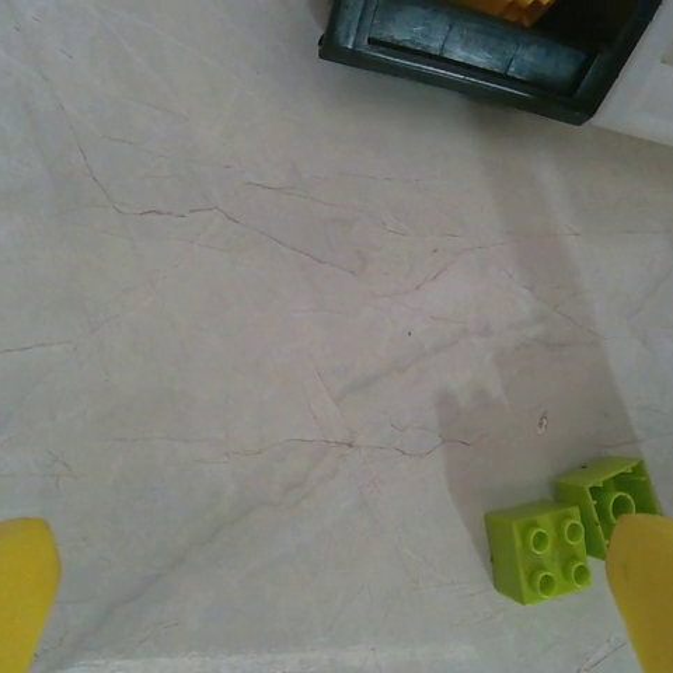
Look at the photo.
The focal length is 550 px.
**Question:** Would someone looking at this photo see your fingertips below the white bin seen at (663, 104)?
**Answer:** Yes.

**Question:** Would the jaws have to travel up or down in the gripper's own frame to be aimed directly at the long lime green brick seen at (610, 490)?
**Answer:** Down.

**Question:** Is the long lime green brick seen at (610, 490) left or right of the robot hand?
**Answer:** Right.

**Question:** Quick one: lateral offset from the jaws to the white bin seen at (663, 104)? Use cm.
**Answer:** 14.2 cm right.

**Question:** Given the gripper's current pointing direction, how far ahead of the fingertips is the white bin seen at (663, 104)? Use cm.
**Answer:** Roughly 18.2 cm.

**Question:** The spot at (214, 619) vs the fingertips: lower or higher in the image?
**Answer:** Lower.

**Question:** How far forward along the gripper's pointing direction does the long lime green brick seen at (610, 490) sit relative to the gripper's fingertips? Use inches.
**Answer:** Roughly 4.1 in.

